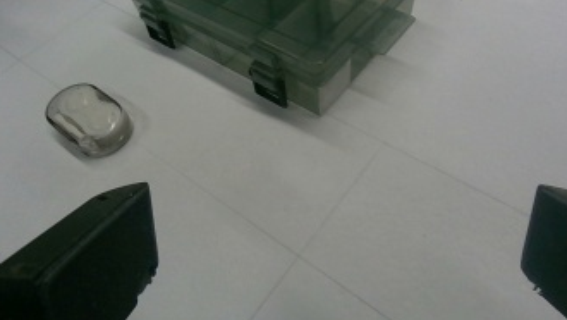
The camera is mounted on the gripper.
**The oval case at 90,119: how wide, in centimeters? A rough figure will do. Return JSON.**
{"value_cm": 4}

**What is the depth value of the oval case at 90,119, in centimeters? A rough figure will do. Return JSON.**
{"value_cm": 26}

